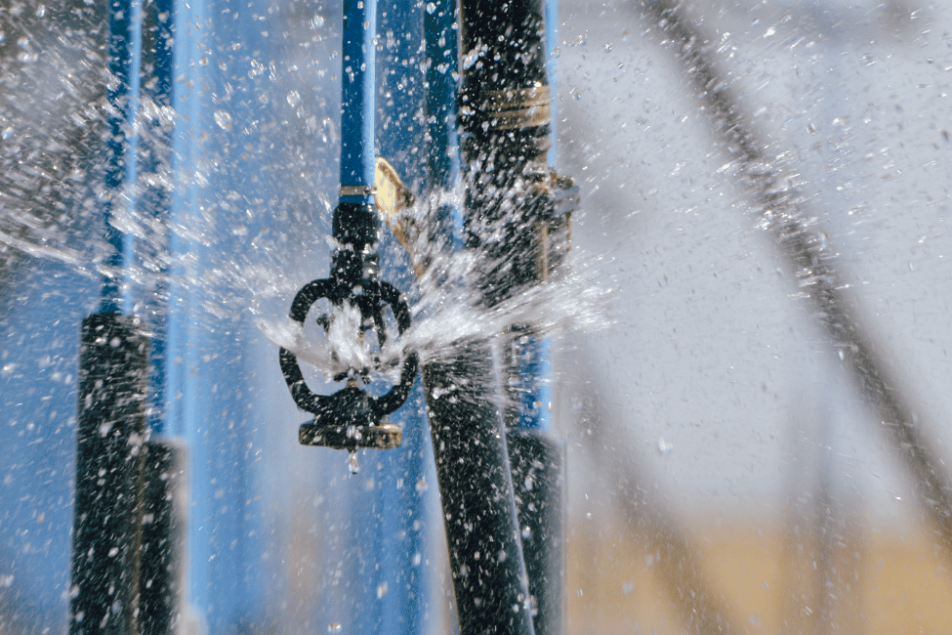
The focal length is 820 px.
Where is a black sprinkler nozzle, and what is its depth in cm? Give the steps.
Location: (373, 304)
Endpoints: (348, 447), (357, 203)
Size in pixels = √((357 - 348)² + (447 - 203)²) = 244 px
Real size ≈ 13.0 cm
Depth = focal length · real size / size in pixels = 820 · 13.0 / 244 = 43.7 cm
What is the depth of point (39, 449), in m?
0.543
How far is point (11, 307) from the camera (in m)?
0.546
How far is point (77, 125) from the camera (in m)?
0.538
